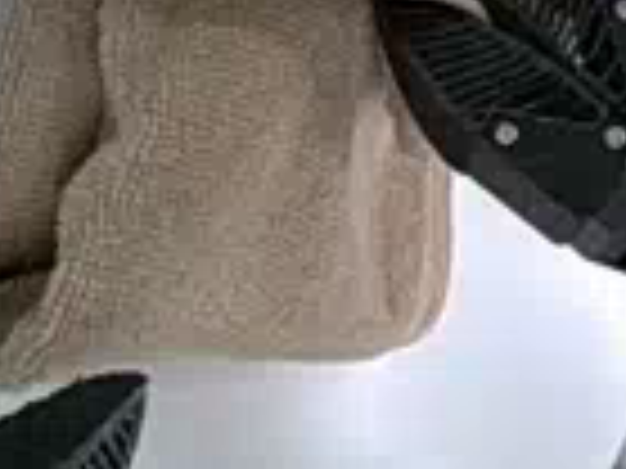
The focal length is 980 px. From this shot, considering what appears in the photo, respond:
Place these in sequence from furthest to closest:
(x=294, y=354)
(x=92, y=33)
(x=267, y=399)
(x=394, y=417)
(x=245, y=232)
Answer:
(x=394, y=417), (x=267, y=399), (x=294, y=354), (x=245, y=232), (x=92, y=33)

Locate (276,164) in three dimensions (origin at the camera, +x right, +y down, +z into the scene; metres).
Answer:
(-0.008, -0.018, 0.261)

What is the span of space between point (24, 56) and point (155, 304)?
0.067 metres

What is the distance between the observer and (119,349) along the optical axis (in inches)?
10.03

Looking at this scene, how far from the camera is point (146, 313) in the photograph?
25.4 cm

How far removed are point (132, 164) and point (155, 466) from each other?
112mm

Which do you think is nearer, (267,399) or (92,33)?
(92,33)

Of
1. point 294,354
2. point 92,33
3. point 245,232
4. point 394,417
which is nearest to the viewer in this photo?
point 92,33

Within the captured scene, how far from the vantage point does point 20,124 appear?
0.737 ft

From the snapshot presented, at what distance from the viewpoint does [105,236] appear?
0.237 metres

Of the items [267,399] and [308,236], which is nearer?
[308,236]

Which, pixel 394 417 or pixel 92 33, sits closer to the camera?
pixel 92 33

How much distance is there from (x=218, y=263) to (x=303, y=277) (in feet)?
0.106

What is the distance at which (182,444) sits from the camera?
31.5 centimetres

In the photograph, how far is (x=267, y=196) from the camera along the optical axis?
0.863ft

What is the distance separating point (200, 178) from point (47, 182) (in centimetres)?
3.4

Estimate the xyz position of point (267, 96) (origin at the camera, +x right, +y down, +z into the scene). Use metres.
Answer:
(-0.010, -0.035, 0.250)

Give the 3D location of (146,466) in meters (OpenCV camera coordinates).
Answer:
(-0.045, 0.066, 0.306)

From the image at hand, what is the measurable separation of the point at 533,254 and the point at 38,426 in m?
0.336

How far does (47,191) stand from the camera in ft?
0.766

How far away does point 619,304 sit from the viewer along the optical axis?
59.9cm

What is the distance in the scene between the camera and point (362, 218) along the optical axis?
0.295m
